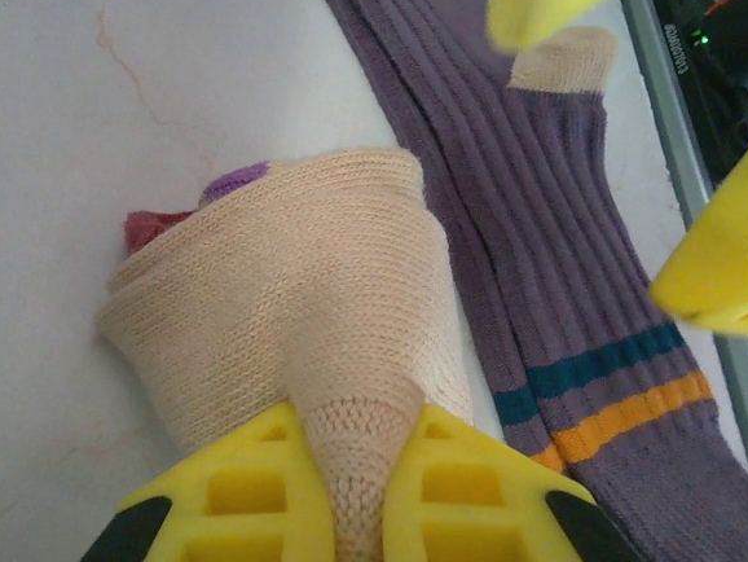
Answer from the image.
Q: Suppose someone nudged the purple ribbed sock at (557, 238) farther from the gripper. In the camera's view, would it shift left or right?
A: Right
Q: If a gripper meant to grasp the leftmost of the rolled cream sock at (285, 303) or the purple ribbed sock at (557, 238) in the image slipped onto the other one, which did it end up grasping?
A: The purple ribbed sock
